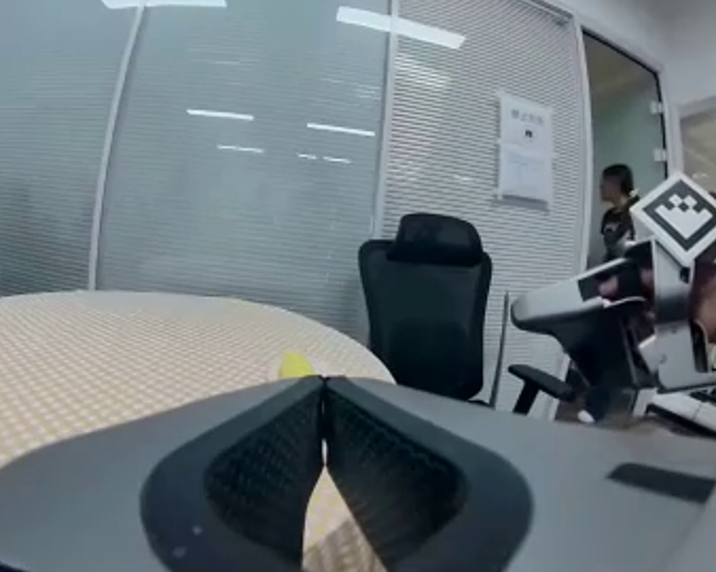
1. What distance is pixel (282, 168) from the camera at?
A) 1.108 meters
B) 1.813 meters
A
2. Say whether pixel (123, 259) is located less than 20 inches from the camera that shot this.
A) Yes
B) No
B
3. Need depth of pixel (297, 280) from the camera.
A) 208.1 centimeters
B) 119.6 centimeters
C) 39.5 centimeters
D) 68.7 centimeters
B
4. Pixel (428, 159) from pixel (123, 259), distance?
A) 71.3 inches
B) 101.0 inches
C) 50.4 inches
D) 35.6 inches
C
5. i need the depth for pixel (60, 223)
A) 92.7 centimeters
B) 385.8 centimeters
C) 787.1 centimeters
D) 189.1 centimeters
A
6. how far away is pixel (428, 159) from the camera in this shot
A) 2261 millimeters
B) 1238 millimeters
B
